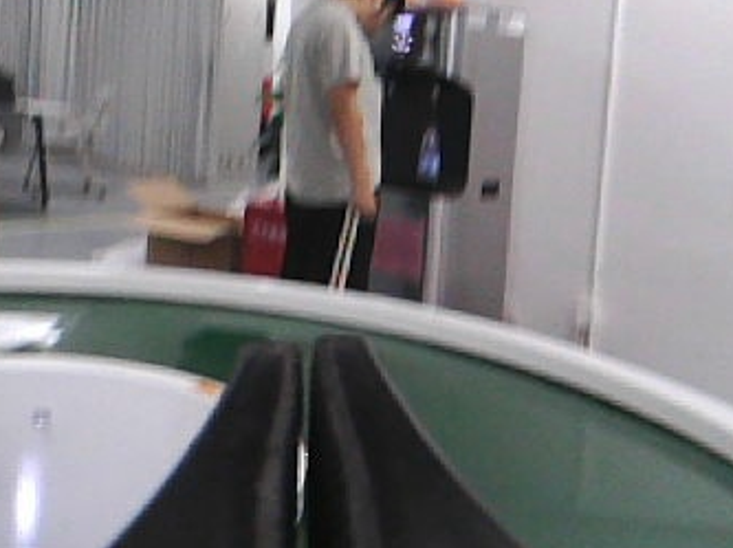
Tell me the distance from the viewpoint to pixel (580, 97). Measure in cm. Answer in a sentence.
From where the picture was taken, pixel (580, 97) is about 372.0 cm away.

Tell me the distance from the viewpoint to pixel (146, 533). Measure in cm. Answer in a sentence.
From where the picture was taken, pixel (146, 533) is about 8.3 cm away.

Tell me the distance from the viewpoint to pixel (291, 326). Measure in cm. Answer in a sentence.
From where the picture was taken, pixel (291, 326) is about 164.3 cm away.

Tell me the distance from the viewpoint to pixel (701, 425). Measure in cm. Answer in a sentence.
From where the picture was taken, pixel (701, 425) is about 127.8 cm away.

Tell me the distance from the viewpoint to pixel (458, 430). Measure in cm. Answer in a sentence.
From where the picture was taken, pixel (458, 430) is about 126.7 cm away.

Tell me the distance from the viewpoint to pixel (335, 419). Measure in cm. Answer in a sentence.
From where the picture was taken, pixel (335, 419) is about 9.9 cm away.

